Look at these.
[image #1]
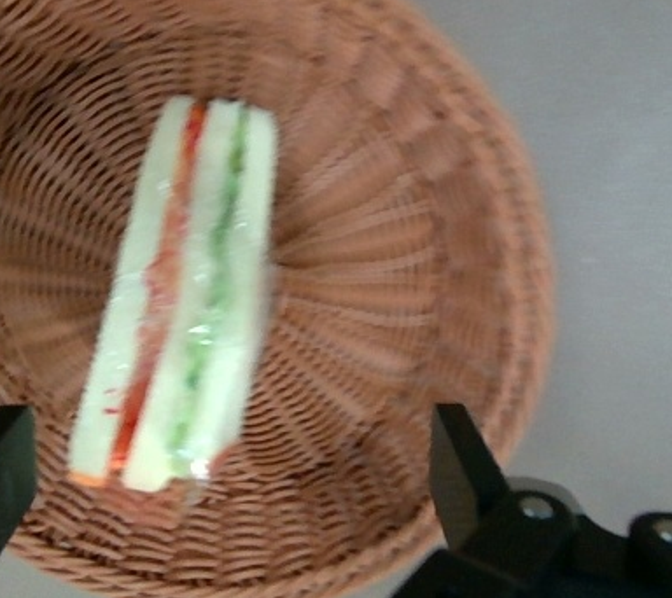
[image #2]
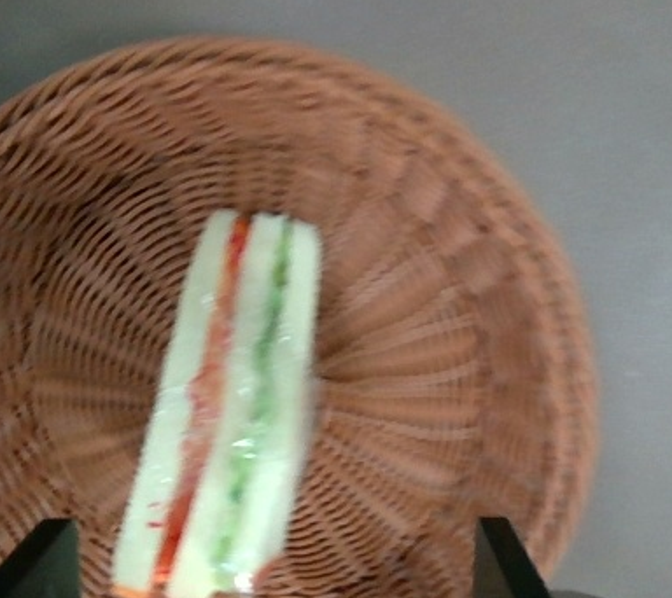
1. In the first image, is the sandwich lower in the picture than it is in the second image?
no
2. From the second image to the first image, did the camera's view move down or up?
down
